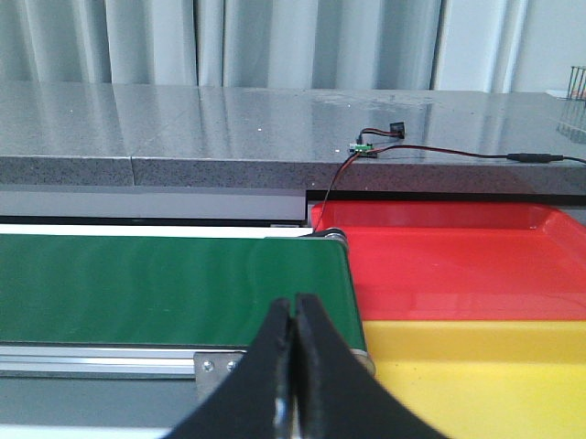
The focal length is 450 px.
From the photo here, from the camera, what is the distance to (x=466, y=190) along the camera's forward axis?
1.891ft

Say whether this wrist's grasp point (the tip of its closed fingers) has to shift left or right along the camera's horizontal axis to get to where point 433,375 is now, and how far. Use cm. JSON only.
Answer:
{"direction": "right", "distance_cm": 11.0}

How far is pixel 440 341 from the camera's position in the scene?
369 mm

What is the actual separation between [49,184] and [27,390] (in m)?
0.332

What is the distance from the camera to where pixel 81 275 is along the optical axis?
0.360 m

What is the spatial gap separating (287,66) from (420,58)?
1.089 ft

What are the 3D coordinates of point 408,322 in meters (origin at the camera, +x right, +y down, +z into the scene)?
(0.097, 0.093, 0.371)

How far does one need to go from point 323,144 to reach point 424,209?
0.168 metres

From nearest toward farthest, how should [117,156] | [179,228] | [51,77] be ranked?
[117,156]
[179,228]
[51,77]

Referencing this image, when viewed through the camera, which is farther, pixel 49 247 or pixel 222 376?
pixel 49 247

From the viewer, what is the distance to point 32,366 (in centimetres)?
29.0

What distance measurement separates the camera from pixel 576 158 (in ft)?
1.896

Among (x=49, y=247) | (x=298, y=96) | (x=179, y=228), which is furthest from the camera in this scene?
(x=298, y=96)

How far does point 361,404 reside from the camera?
0.068 m

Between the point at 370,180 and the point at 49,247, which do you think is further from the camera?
the point at 370,180

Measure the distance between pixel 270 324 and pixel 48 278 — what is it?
0.320m

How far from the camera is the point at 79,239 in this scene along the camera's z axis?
414 millimetres

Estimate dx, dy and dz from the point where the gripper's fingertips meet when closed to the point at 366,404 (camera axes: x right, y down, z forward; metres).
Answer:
(0.008, -0.003, -0.049)

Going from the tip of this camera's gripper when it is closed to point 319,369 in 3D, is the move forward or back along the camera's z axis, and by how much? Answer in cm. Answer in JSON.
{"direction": "back", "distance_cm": 3.8}

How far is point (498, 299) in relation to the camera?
1.502 feet

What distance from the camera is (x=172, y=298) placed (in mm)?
334

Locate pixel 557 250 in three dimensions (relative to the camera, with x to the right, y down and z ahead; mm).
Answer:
(326, 50, 556)

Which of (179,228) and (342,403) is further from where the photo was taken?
(179,228)

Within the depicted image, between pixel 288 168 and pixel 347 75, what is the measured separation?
0.660 meters

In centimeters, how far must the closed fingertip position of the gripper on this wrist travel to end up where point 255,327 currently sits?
19.7

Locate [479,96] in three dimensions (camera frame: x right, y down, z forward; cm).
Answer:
(44.3, -26.3, 106.4)

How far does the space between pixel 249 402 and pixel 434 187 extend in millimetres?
544
